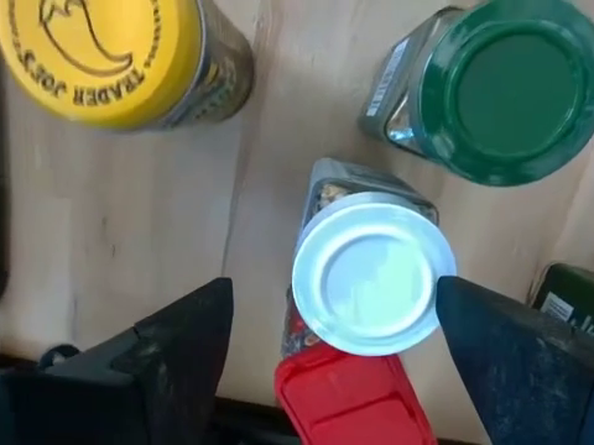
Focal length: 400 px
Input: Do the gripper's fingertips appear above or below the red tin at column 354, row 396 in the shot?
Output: In the shot, the gripper's fingertips are above the red tin at column 354, row 396.
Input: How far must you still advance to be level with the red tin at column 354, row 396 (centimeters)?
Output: 0.7 cm in the pointing direction.
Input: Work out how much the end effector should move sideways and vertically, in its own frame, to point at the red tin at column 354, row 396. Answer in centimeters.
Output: Go 0.9 cm to the right and 4.1 cm down.
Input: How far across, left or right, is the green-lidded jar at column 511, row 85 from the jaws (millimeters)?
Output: Roughly 36 mm to the right.
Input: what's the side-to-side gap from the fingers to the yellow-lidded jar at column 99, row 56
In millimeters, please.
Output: 52 mm to the left, more or less.
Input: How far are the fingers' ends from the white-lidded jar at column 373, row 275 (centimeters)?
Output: About 1.6 cm from the white-lidded jar at column 373, row 275.
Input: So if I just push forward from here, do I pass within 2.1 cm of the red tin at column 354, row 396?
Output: Nope.
